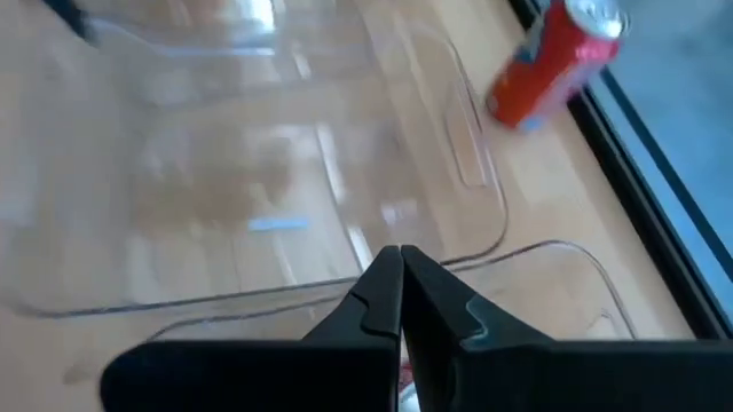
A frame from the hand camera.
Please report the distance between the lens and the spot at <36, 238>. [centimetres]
26.3

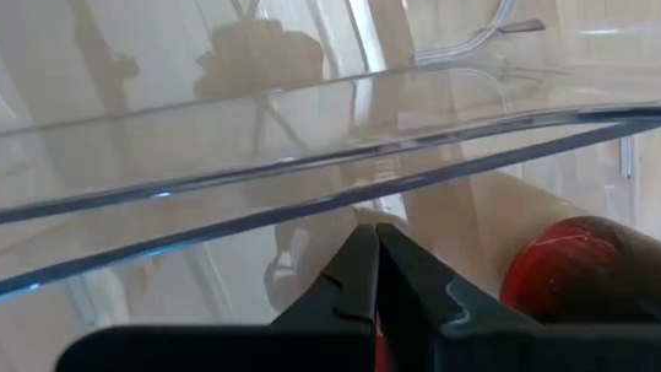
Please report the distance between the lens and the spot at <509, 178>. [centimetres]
15.7

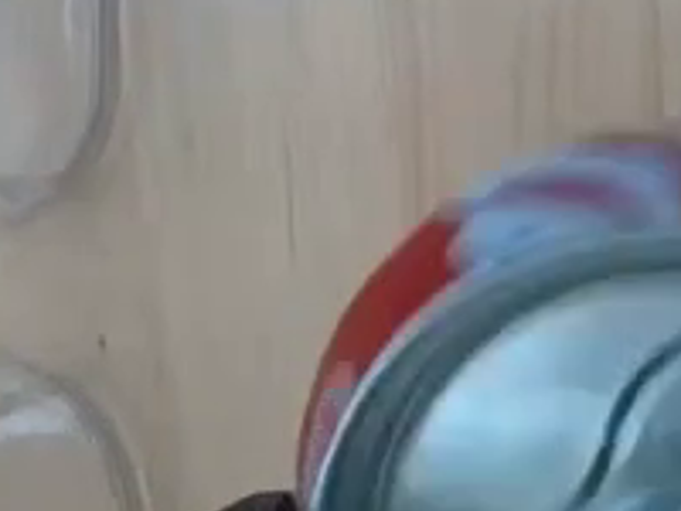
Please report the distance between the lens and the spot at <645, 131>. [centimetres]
18.9

